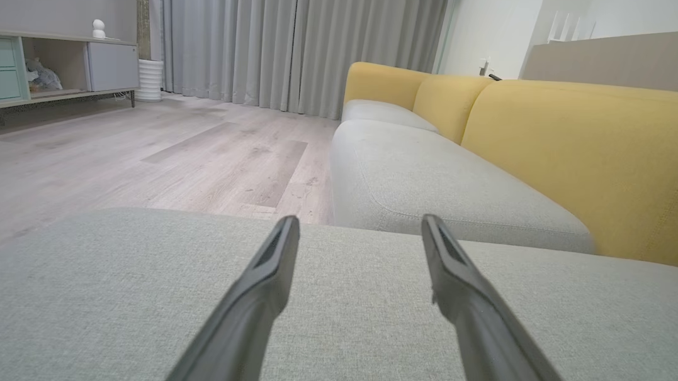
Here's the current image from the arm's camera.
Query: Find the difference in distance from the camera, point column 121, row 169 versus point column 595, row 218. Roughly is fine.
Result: 0.7m
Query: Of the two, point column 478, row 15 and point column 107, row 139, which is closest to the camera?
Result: Point column 107, row 139
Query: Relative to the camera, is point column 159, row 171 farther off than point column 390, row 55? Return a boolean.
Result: False
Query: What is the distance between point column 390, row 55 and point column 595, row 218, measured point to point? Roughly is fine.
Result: 3.2m
